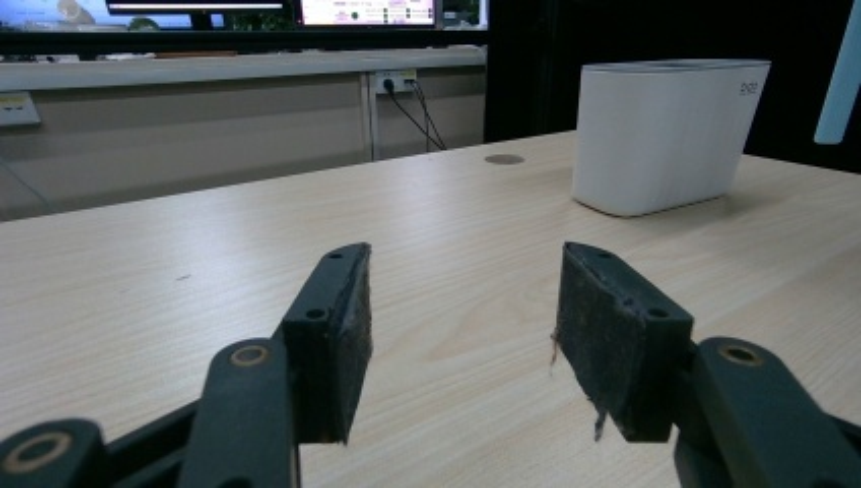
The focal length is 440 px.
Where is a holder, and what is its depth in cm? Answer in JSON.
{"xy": [667, 139], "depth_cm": 33.0}
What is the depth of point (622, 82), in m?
0.317
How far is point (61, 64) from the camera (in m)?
1.200
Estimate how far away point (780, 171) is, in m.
0.471
